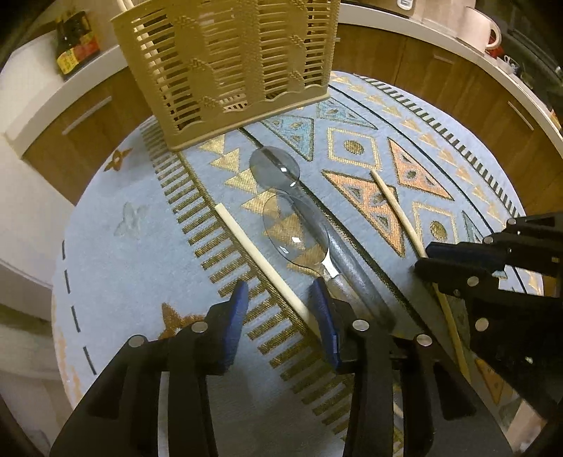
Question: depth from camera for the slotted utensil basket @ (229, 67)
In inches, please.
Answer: I'd estimate 5.1 in.

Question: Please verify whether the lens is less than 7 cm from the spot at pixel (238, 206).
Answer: no

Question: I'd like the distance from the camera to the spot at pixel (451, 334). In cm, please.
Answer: Around 10.8 cm.

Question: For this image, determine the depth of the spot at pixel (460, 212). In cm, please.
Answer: 14.7 cm.

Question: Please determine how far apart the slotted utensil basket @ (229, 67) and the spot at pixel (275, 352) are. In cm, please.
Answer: That's roughly 20.5 cm.

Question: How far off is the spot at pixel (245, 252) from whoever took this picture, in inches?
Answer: Around 5.5 in.

